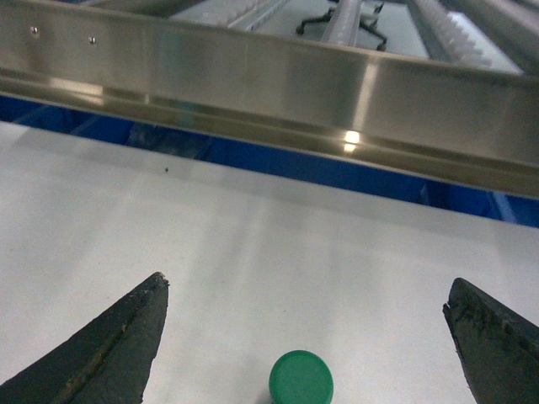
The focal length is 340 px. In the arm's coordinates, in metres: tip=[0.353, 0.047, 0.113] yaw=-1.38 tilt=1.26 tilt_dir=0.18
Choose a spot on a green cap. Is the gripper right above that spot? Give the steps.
Green cap: at (301, 377)
Going straight down, the gripper lands at: (281, 388)
Offset right in the image ≈ 0.012 m
Offset up in the image ≈ 0.007 m
Image right, in the arm's axes = (cos(yaw), sin(yaw)) = (cos(-1.38), sin(-1.38)) = (0.190, -0.982)
Image up, in the arm's axes = (-sin(yaw), cos(yaw)) = (0.982, 0.190)
Move = offset right * image right + offset up * image up = 0.012 * (0.190, -0.982) + 0.007 * (0.982, 0.190) = (0.009, -0.010) m
Goal = tip + move = (0.353, 0.047) + (0.009, -0.010) = (0.362, 0.037) m
Distance to move = sqrt(0.009^2 + (-0.010)^2) = 0.013 m
Lined up (within 0.02 m)? 0.013 < 0.02, so yes
